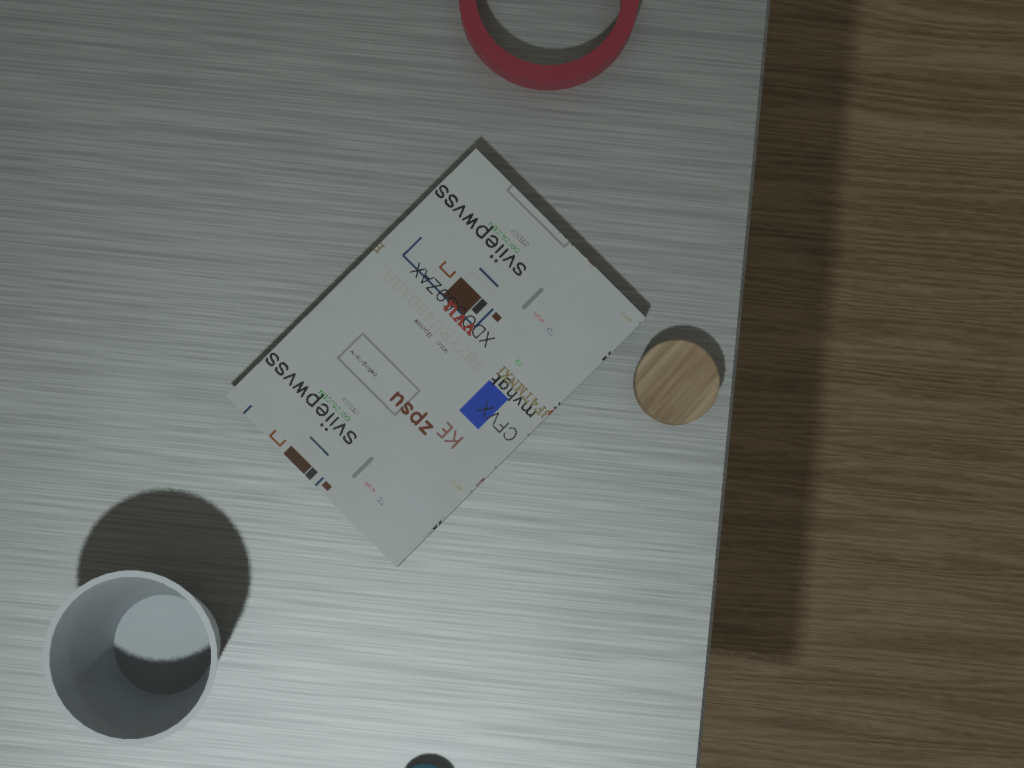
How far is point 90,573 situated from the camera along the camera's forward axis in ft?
3.84

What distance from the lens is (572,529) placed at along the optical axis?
1.17 m

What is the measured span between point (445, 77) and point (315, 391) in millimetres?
180

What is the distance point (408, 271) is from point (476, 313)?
41 mm

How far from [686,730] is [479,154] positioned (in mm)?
316

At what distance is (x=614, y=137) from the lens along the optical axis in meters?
1.18

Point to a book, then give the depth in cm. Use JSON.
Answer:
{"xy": [436, 357], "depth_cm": 115.8}

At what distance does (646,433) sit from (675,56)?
0.653 feet

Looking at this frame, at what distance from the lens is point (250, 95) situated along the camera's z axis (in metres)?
1.18

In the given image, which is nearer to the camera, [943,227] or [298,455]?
[298,455]

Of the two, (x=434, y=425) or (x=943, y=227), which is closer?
(x=434, y=425)

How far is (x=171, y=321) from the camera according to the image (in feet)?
3.86

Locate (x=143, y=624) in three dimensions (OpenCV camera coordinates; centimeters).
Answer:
(-19.0, 12.4, 116.4)

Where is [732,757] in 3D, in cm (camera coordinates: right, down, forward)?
(17.8, 30.1, 181.6)

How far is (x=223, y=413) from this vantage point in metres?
1.18

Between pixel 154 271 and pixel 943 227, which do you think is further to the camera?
pixel 943 227

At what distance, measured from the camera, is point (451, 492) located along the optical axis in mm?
1154

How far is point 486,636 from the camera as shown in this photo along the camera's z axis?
1.17 m
